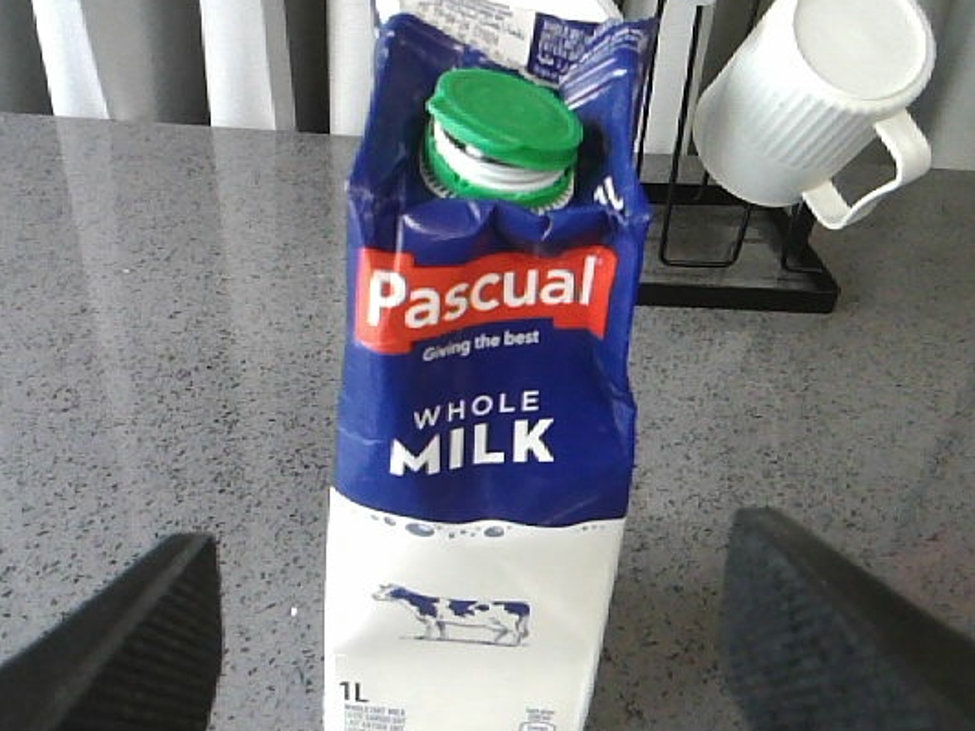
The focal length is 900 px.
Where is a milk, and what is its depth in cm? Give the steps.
Location: (486, 372)
Edges: (345, 355), (626, 373)
Span in pixels = √((626 - 345)² + (373 - 355)²) = 282 px
True span ≈ 5.9 cm
Depth = focal length × true span / span in pixels = 900 × 5.9 / 282 = 18.8 cm
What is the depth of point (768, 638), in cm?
9.7
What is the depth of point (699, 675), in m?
0.298
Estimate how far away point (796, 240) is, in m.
0.526
